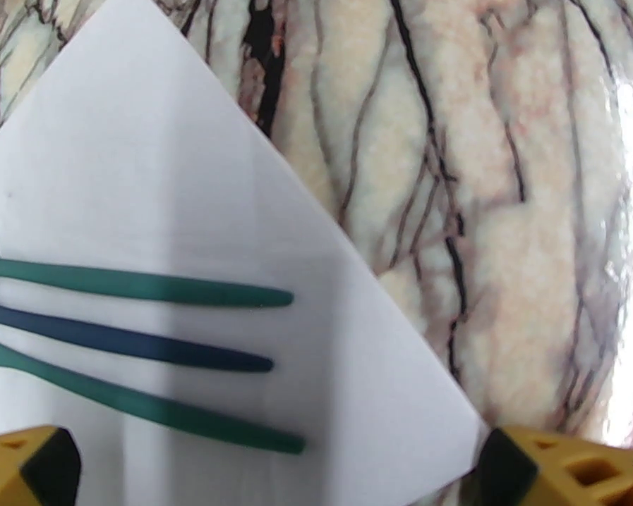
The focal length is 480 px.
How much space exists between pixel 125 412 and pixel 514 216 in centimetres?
12.8

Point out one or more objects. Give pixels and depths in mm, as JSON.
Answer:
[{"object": "darker fork", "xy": [103, 338], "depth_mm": 138}]

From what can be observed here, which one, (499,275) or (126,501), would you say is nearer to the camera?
(499,275)

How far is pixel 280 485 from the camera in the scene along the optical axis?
12.0 cm

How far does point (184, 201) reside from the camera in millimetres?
133

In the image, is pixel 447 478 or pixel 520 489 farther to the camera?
pixel 447 478

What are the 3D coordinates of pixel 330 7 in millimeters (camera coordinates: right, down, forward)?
(5, -71, 123)

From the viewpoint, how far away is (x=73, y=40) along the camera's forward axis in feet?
0.51

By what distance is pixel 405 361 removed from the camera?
11.2 cm

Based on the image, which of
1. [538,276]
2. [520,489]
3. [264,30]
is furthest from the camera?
[264,30]

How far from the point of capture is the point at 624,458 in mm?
67

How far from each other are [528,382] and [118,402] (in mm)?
121

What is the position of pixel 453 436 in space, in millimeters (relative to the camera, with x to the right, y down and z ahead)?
(35, 46, 107)

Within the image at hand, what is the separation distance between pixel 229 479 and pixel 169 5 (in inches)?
6.16

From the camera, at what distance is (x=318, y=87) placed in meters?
0.12

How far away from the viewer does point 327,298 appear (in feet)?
0.39

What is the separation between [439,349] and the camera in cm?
11.0

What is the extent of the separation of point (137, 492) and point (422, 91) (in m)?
0.15
